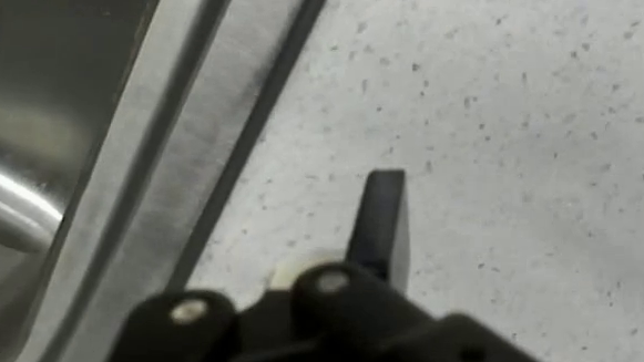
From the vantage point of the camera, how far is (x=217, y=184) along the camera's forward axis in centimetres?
31.2

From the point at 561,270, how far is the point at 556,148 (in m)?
0.05

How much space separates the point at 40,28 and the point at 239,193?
18.3 centimetres

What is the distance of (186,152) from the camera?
0.31m

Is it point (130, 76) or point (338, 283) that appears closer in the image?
point (338, 283)

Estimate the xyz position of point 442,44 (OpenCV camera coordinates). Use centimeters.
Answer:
(4.2, -4.8, 28.2)

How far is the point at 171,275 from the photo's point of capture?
33.0 cm

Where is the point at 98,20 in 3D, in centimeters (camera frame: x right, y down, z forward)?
(-11.0, -8.1, 42.9)

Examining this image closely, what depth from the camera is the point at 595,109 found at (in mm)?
278

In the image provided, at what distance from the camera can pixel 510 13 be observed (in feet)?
0.89

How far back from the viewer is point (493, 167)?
296mm

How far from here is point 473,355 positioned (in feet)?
0.30

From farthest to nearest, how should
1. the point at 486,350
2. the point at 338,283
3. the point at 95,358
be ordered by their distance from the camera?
the point at 95,358 > the point at 338,283 > the point at 486,350

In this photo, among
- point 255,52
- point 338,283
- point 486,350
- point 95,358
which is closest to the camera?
point 486,350

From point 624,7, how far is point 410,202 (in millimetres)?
107

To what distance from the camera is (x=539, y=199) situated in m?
0.30

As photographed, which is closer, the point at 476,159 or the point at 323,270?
the point at 323,270

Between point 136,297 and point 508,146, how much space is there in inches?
6.14

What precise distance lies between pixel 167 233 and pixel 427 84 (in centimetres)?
11.4

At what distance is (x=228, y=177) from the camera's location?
1.031 feet

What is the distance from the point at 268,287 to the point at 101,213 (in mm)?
68

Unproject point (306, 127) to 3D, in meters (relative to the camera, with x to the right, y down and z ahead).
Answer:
(-0.005, -0.020, 0.307)
